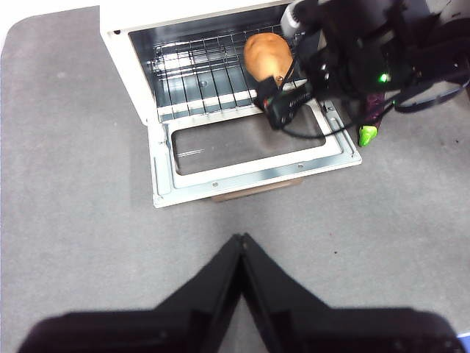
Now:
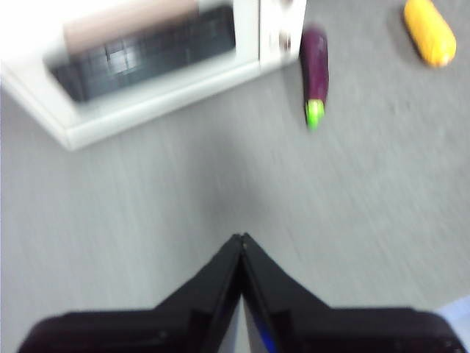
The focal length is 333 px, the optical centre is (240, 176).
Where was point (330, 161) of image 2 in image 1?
[376, 179]
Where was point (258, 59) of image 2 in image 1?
hidden
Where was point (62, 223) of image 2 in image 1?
[127, 192]
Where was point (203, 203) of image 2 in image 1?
[253, 197]
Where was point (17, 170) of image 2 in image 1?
[95, 142]
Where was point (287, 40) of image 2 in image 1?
hidden
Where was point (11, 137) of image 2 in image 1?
[94, 114]
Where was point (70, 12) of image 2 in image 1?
[183, 12]
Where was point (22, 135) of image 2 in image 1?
[104, 114]
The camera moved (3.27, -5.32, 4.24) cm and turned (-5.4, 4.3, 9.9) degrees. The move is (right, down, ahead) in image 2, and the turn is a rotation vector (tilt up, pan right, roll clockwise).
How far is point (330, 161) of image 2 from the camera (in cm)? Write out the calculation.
Same point in image 1: (376, 179)
Lens distortion: small
Without the rotation = (376, 179) rotated by (5.4, -4.3, -9.9) degrees = (344, 127)
Parallax in y = 127 - 161 = -34 px
Pixels from centre = 127 - 176 = -49 px
Depth = (focal length · move down - pixels from centre · move ahead) / parallax = (333 · (-5.32) - (-49) · 4.24) / (-34) = (-1771.56 - (-207.76)) / (-34) = -1563.8 / (-34) = 46.0 cm
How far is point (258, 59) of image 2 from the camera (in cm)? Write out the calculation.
Same point in image 1: hidden, so can't triangulate
Depth by eye ≈ 48.7 cm
